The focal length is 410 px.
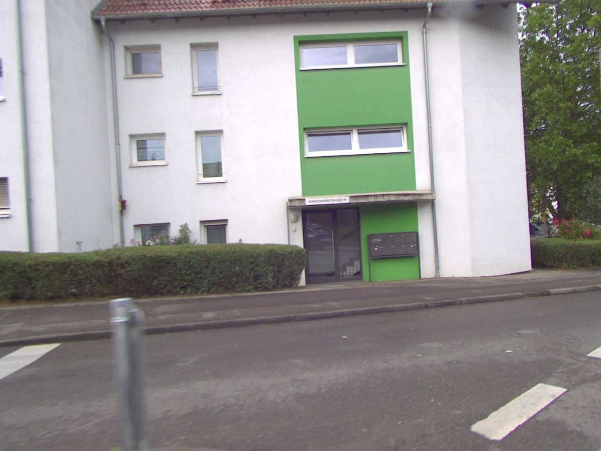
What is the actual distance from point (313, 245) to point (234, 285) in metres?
5.78

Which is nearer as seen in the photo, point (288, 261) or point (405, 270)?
point (288, 261)

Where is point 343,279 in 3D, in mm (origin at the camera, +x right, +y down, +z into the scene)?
(1414, 1699, 13317)

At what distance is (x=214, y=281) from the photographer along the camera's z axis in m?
10.1

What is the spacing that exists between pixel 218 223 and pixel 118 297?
14.3ft

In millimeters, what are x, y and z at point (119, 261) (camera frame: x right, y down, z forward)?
(-4128, 790, 9379)

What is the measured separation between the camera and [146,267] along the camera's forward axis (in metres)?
9.49

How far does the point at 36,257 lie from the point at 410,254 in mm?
10187

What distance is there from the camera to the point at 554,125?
25.4 meters

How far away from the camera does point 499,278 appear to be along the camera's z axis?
1238 centimetres

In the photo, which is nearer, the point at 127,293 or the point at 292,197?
the point at 127,293

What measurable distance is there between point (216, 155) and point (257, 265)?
15.6 feet

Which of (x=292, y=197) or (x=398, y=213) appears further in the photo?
(x=398, y=213)

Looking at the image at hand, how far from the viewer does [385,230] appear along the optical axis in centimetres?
1313

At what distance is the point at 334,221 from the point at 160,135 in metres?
6.23

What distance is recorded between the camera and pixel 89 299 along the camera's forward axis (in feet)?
31.0

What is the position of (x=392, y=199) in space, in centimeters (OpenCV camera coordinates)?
(278, -76, 1228)

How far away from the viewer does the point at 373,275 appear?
13106mm

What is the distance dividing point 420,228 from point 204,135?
24.9 feet

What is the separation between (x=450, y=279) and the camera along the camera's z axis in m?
12.1

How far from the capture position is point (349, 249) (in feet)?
47.6

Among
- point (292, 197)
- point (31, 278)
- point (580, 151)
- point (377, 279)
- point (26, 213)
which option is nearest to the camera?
point (31, 278)

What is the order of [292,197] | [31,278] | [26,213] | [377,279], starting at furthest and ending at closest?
[377,279]
[292,197]
[26,213]
[31,278]
